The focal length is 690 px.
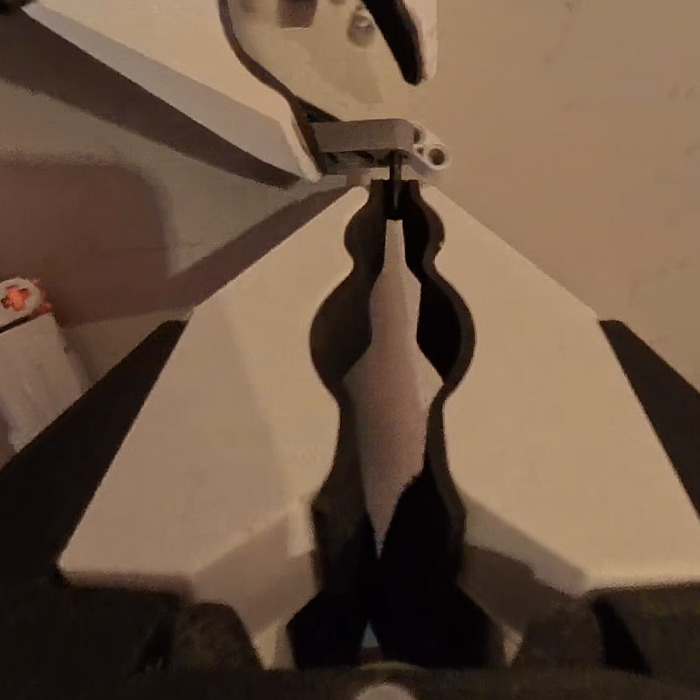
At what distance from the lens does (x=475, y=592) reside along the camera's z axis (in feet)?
0.254

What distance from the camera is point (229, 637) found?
0.206ft

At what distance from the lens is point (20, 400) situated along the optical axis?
5.28 inches

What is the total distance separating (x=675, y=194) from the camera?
7.41 inches

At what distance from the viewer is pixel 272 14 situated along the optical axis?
0.551ft
